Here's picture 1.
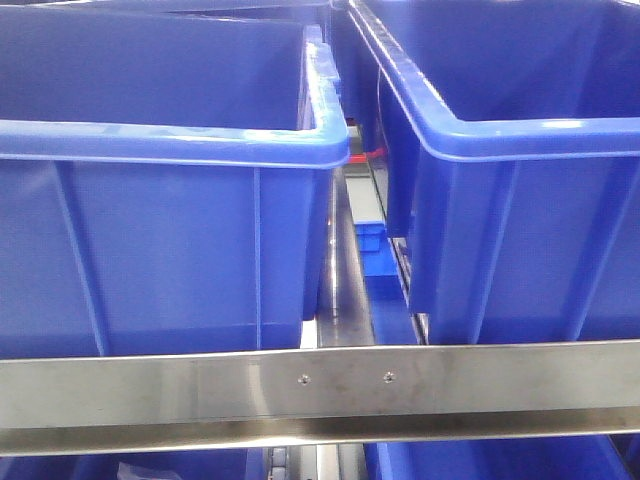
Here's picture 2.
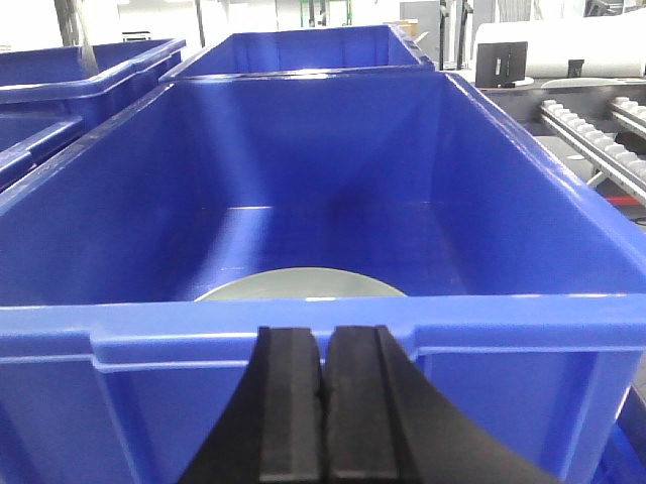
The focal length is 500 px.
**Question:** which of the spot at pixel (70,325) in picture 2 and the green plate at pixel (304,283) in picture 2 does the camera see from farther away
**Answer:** The green plate at pixel (304,283) in picture 2.

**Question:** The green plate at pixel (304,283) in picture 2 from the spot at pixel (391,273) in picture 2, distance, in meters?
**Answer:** 0.097 m.

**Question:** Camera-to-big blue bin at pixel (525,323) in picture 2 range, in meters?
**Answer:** 0.188 m.

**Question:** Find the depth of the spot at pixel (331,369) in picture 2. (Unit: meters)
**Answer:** 0.093 m.

